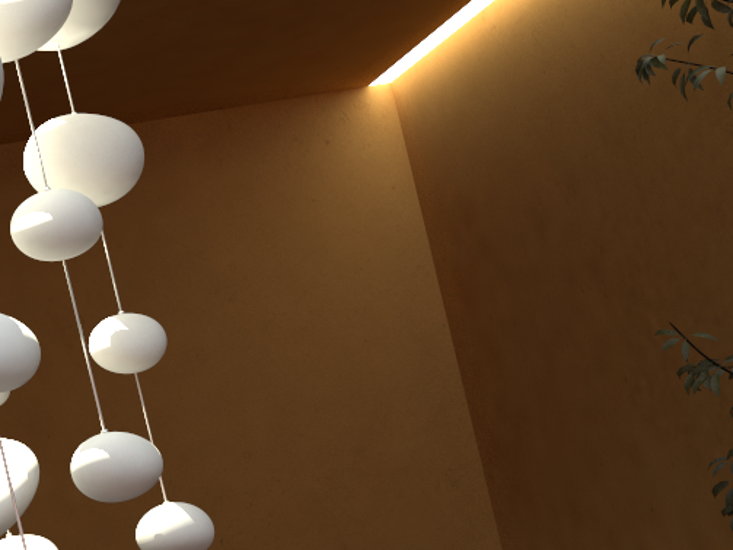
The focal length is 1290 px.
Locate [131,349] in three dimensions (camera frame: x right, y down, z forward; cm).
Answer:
(-23, 7, 124)

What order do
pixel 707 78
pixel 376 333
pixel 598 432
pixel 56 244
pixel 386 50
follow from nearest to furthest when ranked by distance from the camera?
pixel 56 244, pixel 707 78, pixel 598 432, pixel 386 50, pixel 376 333

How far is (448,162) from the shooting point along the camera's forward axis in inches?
243

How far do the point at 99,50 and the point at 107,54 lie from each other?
8 centimetres

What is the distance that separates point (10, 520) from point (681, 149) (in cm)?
372

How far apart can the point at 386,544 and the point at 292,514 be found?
0.51 meters

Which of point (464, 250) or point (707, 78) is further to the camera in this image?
point (464, 250)

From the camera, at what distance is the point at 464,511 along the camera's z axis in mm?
6401

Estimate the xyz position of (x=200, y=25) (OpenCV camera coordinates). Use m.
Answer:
(-0.61, -0.91, 4.82)

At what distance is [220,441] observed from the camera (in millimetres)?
6028

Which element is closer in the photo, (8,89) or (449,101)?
(8,89)

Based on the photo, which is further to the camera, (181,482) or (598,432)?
(181,482)

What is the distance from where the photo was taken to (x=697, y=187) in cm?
448

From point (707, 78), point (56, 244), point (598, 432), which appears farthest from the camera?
point (598, 432)

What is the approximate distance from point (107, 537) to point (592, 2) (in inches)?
122

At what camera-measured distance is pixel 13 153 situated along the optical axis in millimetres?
5898

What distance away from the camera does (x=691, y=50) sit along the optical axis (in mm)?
4371

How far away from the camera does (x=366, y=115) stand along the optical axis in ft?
21.4

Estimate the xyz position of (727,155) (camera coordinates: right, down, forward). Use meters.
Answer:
(1.18, -0.39, 4.30)

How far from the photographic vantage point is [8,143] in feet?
19.3

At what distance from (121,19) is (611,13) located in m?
1.74

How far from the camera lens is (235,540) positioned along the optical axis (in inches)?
235

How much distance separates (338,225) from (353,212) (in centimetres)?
10
